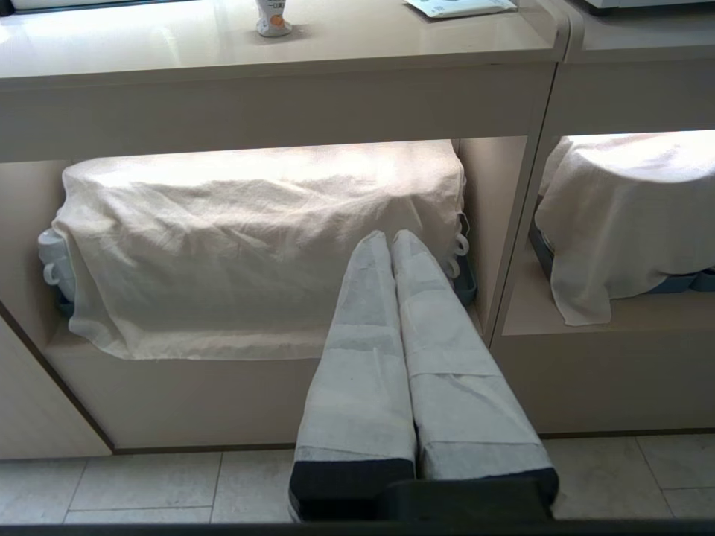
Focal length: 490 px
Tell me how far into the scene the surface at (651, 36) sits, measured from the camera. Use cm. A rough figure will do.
About 54 centimeters.

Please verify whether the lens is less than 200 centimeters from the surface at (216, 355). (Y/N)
Y

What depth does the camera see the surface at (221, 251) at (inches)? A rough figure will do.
It's 33 inches away.

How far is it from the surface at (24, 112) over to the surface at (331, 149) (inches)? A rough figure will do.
They're about 20 inches apart.

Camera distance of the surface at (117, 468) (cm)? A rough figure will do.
I'd say 112 centimeters.

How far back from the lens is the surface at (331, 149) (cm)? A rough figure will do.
Approximately 91 centimeters.

